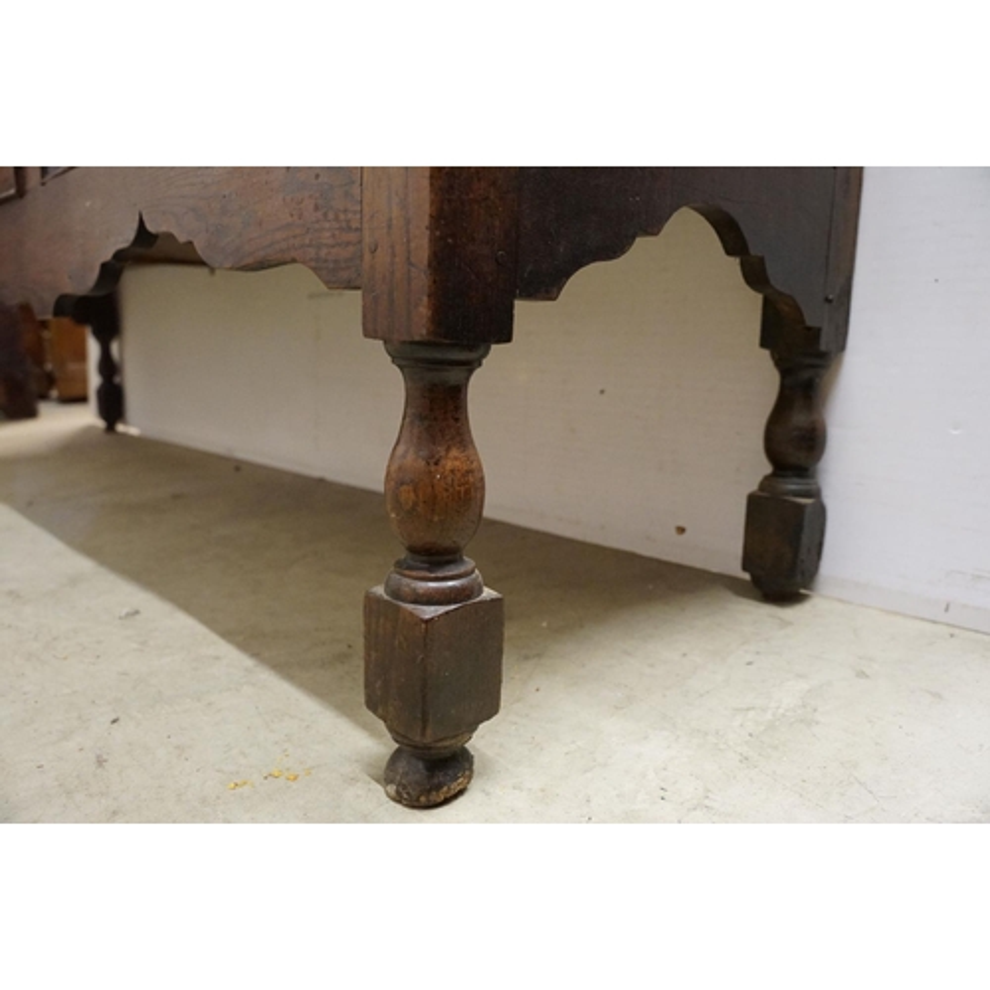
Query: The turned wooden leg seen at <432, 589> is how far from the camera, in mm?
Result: Roughly 912mm from the viewpoint.
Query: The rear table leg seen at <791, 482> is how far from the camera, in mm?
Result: Roughly 1368mm from the viewpoint.
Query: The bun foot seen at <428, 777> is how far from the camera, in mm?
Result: Roughly 925mm from the viewpoint.
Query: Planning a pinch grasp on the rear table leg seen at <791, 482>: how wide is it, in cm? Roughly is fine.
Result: I'd put it at 6cm.
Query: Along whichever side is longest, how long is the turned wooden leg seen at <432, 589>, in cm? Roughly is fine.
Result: Roughly 30cm at its longest.
